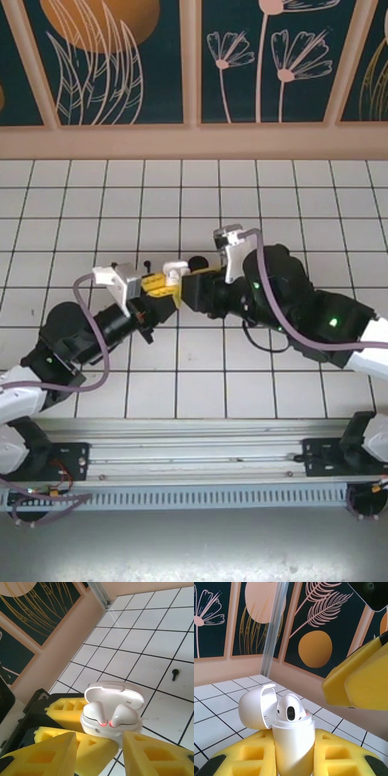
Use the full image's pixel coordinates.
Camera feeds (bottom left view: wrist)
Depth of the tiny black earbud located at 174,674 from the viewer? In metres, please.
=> Close to 0.401 metres.
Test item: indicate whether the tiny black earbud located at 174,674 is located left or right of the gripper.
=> The tiny black earbud located at 174,674? right.
